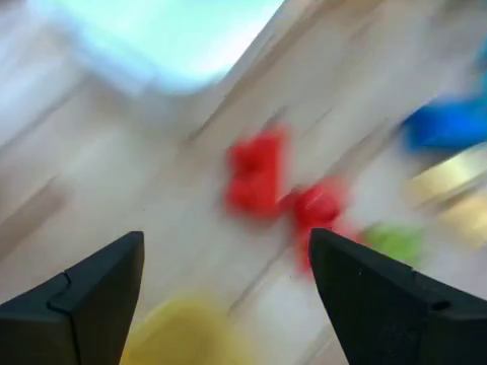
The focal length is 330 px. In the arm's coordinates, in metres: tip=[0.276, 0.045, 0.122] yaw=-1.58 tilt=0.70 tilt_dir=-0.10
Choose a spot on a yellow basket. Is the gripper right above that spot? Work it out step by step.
Yellow basket: at (186, 336)
Where the gripper would land: (197, 277)
Gap right in the image ≈ -0.009 m
Gap up in the image ≈ -0.039 m
Image right, in the arm's axes = (cos(yaw), sin(yaw)) = (cos(-1.58), sin(-1.58)) = (-0.009, -1.000)
Image up, in the arm's axes = (-sin(yaw), cos(yaw)) = (1.000, -0.009)
Move = gap right × image right + gap up × image up = -0.009 × (-0.009, -1.000) + (-0.039) × (1.000, -0.009) = (-0.039, 0.009) m
Goal = tip + move = (0.276, 0.045) + (-0.039, 0.009) = (0.237, 0.054) m
Distance to move = √((-0.039)² + 0.009²) = 0.040 m
Lined up (within 0.02 m)? 0.040 ≥ 0.02, so no
